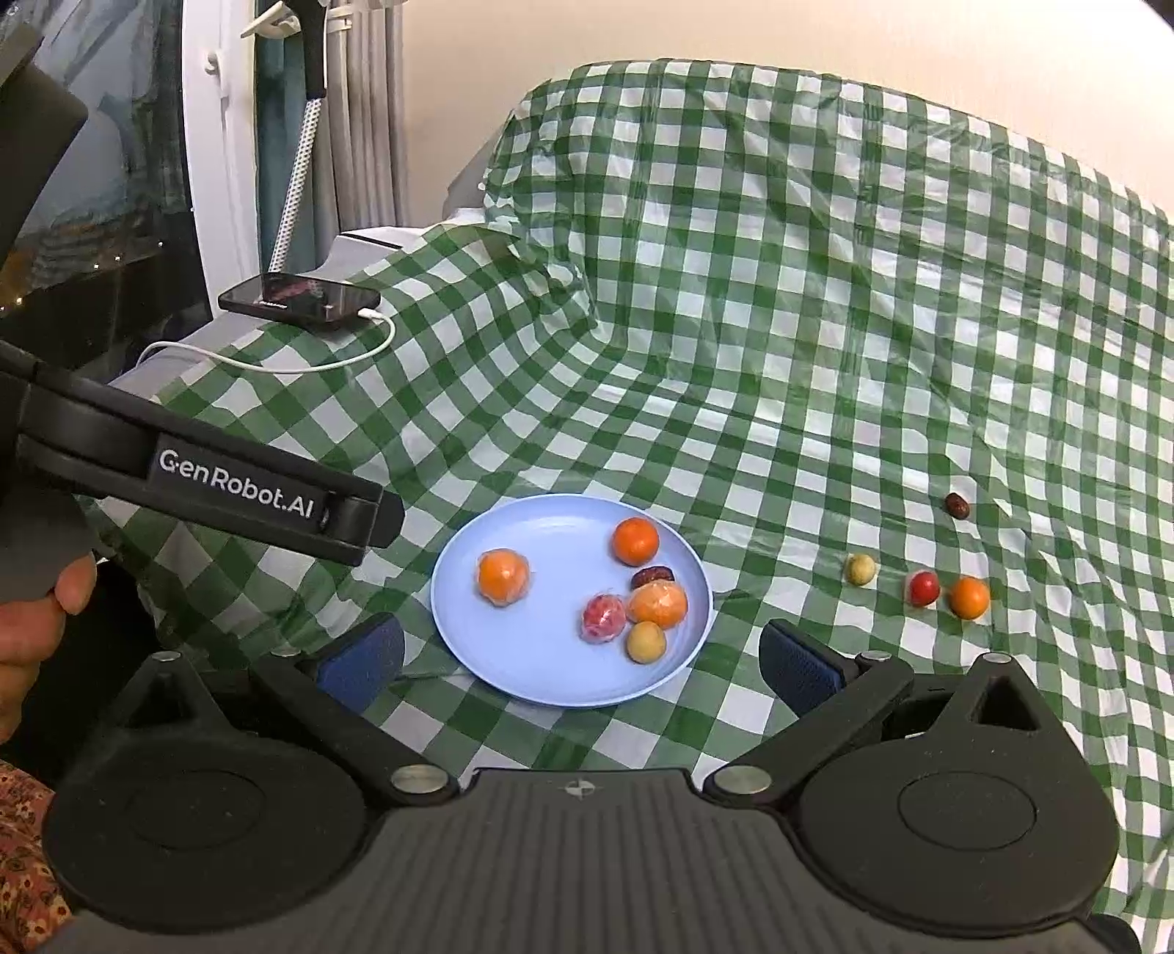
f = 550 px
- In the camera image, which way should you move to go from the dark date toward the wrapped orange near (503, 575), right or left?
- left
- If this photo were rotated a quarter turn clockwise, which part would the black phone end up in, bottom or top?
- top
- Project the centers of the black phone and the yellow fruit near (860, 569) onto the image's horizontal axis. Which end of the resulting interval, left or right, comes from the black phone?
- left
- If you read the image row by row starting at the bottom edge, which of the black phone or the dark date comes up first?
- the dark date
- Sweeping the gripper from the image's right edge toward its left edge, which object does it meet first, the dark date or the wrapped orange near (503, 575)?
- the dark date
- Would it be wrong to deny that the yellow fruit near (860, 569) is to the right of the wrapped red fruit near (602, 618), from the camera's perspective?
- yes
